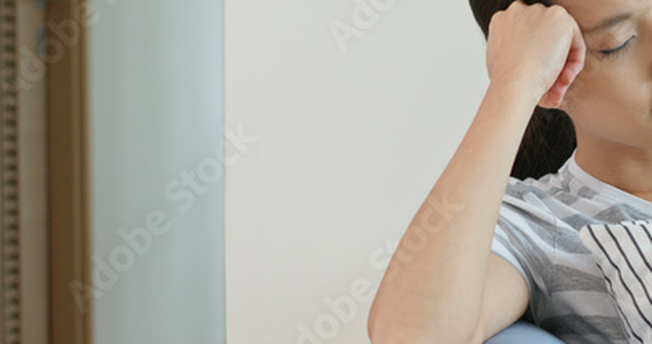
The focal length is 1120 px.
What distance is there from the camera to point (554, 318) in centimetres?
128

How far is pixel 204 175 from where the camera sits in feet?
12.6

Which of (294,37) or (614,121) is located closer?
(614,121)

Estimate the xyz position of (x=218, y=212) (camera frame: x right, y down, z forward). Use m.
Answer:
(-0.35, 0.14, 3.93)

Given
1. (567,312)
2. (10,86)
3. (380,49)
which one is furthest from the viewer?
(10,86)

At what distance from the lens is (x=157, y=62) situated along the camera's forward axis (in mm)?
3532

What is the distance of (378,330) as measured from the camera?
111 centimetres

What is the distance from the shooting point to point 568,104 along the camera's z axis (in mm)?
1316

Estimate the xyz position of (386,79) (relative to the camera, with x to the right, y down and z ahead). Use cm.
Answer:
(10, -15, 181)

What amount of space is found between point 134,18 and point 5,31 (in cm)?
60

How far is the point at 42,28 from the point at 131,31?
37 cm

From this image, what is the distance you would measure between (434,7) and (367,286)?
46cm

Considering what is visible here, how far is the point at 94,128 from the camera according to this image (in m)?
3.14

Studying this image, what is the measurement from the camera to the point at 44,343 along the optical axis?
10.0ft

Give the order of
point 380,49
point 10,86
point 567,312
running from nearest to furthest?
1. point 567,312
2. point 380,49
3. point 10,86

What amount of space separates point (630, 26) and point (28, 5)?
6.65 feet

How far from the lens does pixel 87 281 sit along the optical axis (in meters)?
3.10

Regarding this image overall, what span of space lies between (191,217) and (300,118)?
194 centimetres

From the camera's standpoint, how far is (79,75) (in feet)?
9.98

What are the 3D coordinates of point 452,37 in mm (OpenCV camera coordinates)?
(201, -214, 1781)

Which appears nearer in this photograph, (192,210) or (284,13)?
(284,13)

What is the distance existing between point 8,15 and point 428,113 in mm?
1400

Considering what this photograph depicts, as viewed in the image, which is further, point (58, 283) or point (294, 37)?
point (58, 283)
